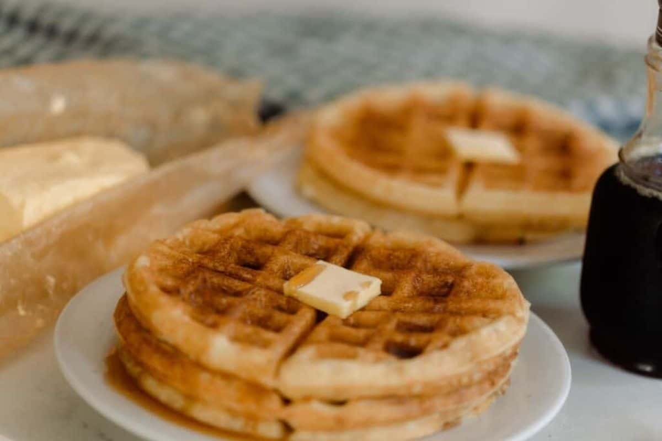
**How far do you reckon the waffle on white plate @ x=449, y=185 is from the top waffle @ x=300, y=338, in centimeters?**
roughly 23.3 cm

**Tell me the distance between the camera and the bottom waffle @ x=407, y=219. Report lengths in centimeters.**
It's 76.9 cm away.

**Say which is nearer to the lens: the white ceramic plate @ x=499, y=255 or the pat of butter @ x=333, y=288.**
The pat of butter is closest.

**I need to know if the waffle on white plate @ x=449, y=185 is closer than 50 cm to the camera.**
no

**How far are the pat of butter @ x=333, y=288 and the bottom waffle @ x=407, y=219 from each other, in centimeters?**
About 18.5 cm apart.

**how far away is the top waffle @ x=300, y=338 from the camera in this shot
Report lengths in centimeters.**
I'd estimate 57.3 cm.

**Could you check which is nearer to the camera, the spot at x=555, y=319 or the spot at x=323, y=361?**
The closer one is the spot at x=323, y=361.

